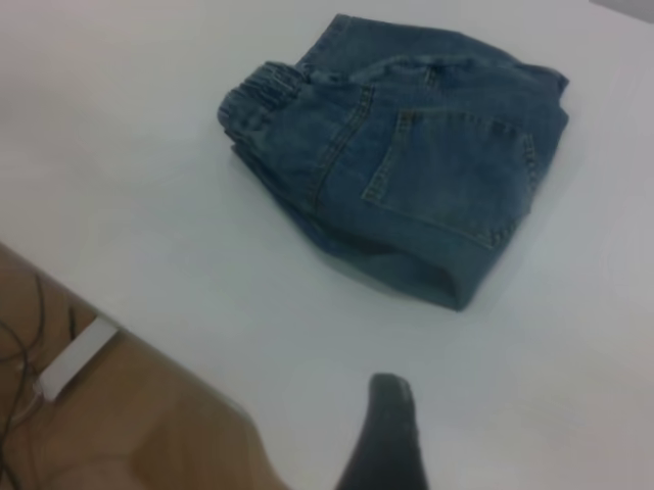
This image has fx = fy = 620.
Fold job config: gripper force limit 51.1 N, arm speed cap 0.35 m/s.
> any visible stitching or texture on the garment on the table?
Yes, it has visible seam stitching and a gathered, elastic-looking waistband.
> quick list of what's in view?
folded denim garment, white tabletop, brown floor, white power-strip-like object, dark cables, dark gripper part
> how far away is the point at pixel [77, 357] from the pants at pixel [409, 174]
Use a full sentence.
The Euclidean distance from the pants at pixel [409, 174] to the point at pixel [77, 357] measures 93.4 cm.
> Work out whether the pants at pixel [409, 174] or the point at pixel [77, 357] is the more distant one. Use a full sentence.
In terms of distance to the camera, between the pants at pixel [409, 174] and the point at pixel [77, 357] the larger belongs to the point at pixel [77, 357].
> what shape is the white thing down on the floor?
It's a long, narrow rectangular bar.
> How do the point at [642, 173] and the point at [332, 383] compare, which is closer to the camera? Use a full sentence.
Looking at the point at [642, 173] and the point at [332, 383], what sits nearer the lens is the point at [332, 383].
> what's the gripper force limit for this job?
The gripper force limit is 51.1 N.
